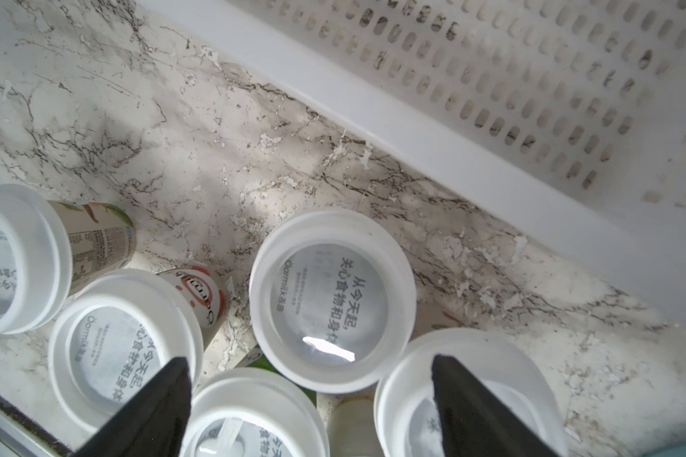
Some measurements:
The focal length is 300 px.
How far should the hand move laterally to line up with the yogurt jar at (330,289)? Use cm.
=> right: 1.0
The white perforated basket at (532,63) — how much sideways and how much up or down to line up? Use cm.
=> right: 12.7 / up: 7.8
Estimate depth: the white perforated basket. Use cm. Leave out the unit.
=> 17.1
